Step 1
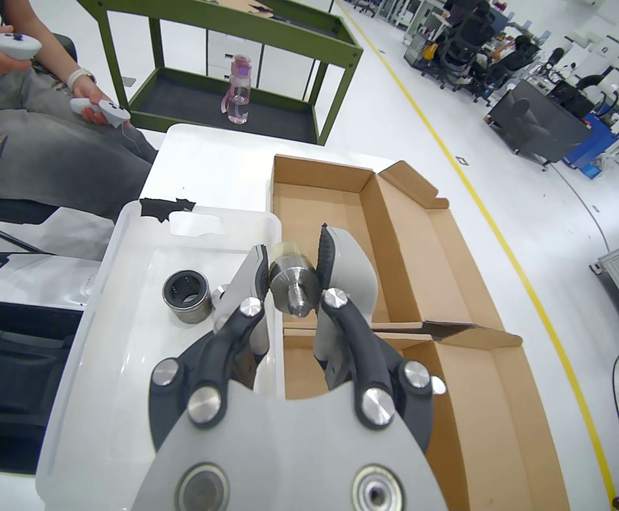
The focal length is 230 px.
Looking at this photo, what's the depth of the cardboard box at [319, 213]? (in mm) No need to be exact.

474 mm

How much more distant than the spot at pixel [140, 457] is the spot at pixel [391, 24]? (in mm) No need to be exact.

5074 mm

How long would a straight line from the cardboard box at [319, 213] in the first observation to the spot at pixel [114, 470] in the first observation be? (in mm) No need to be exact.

462 mm

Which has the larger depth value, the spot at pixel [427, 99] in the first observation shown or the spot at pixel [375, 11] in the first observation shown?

the spot at pixel [375, 11] in the first observation shown

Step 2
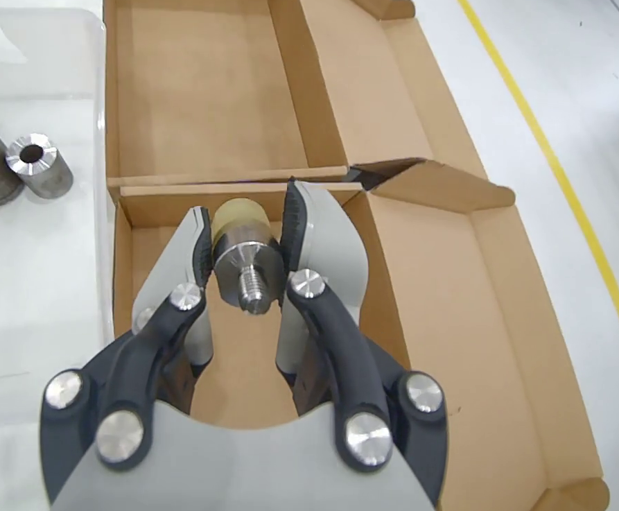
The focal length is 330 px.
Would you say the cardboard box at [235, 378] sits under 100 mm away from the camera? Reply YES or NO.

NO

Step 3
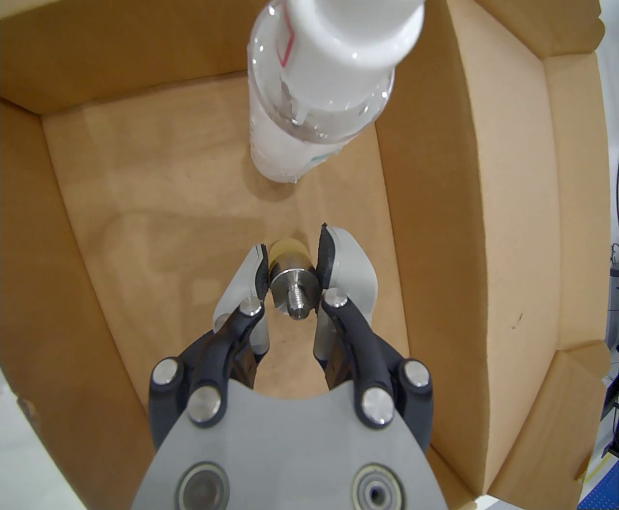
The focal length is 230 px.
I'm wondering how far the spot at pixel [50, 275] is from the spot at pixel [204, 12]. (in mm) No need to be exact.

146 mm

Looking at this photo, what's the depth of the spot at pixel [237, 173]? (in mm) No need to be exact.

147 mm

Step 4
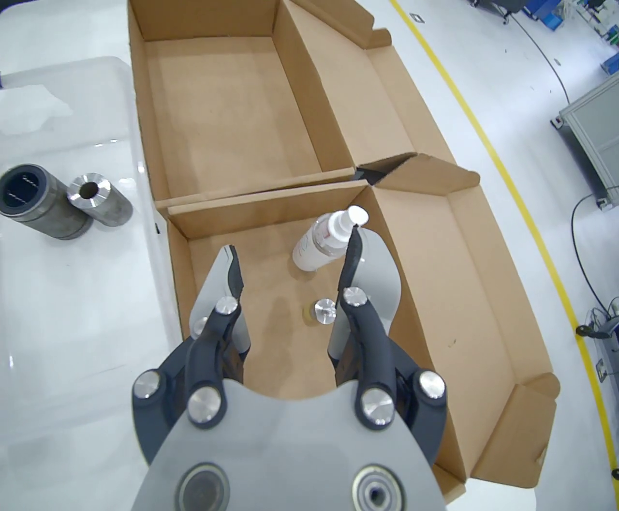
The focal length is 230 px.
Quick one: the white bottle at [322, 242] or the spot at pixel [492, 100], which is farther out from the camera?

the spot at pixel [492, 100]

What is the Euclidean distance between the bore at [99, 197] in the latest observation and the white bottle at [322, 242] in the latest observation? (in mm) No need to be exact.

214 mm

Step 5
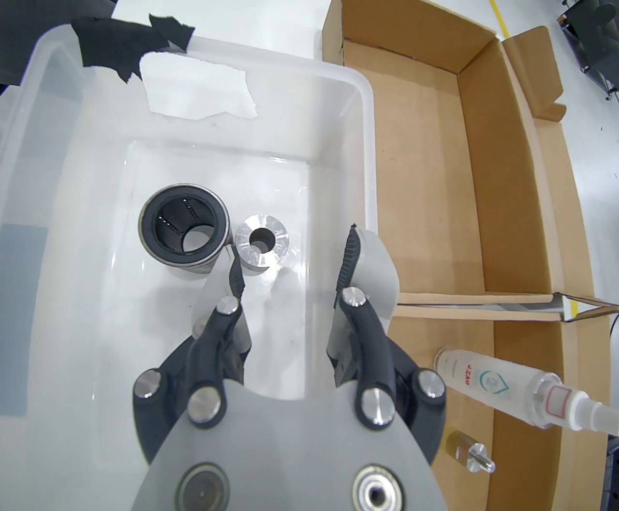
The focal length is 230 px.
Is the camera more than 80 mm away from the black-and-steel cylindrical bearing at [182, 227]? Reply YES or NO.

YES

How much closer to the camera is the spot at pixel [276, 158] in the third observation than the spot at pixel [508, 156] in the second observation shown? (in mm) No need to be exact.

1421 mm

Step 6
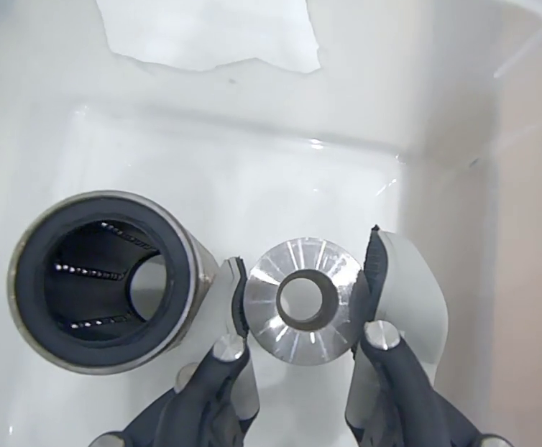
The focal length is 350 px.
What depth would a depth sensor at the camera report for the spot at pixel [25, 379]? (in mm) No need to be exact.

160 mm

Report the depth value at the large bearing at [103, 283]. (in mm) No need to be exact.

137 mm

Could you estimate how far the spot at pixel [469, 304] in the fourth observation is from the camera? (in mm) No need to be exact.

304 mm

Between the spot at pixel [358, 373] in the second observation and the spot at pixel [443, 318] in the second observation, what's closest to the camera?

the spot at pixel [358, 373] in the second observation

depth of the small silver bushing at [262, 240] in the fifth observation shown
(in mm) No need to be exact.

181 mm

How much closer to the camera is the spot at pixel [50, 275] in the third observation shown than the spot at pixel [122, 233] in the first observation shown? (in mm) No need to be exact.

160 mm

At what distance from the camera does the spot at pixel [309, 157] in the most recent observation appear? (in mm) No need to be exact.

186 mm

